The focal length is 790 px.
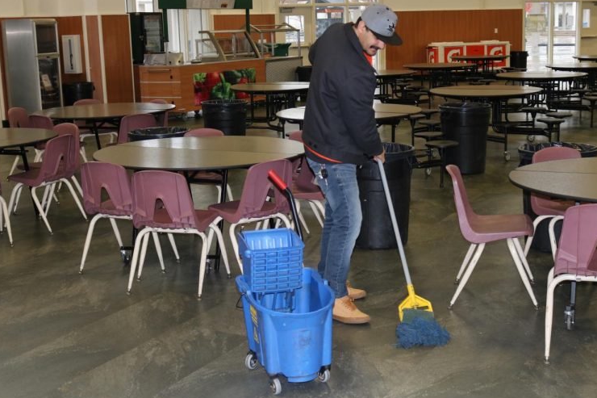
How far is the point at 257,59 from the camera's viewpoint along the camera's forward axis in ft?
51.2

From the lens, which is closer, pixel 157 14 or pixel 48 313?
pixel 48 313

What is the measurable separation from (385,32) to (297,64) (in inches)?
525

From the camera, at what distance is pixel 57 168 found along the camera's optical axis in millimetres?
6697

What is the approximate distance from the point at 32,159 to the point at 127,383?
7.38 meters

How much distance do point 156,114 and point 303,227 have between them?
343 centimetres

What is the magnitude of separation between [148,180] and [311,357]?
5.95 ft

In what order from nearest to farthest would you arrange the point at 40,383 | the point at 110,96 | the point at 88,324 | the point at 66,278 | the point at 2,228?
the point at 40,383 < the point at 88,324 < the point at 66,278 < the point at 2,228 < the point at 110,96

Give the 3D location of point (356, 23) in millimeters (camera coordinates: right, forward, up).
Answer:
(297, 4065, 907)

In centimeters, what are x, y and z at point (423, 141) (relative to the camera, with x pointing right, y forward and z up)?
(185, 1161, 84)

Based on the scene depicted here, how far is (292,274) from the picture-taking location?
3.46m

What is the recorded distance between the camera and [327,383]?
12.0 feet

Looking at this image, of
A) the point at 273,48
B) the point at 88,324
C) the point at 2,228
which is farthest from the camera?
the point at 273,48

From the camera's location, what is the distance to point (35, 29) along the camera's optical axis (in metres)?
12.8

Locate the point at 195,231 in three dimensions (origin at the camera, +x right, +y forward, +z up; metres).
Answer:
(-0.63, 4.89, -0.20)

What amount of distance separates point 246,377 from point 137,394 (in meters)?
0.50

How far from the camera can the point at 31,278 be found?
5.47m

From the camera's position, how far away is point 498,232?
14.4 ft

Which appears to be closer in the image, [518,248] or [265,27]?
[518,248]

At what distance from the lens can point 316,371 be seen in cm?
357

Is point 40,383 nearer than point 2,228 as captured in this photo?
Yes

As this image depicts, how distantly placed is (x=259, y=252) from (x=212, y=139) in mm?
2993

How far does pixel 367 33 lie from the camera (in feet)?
13.0
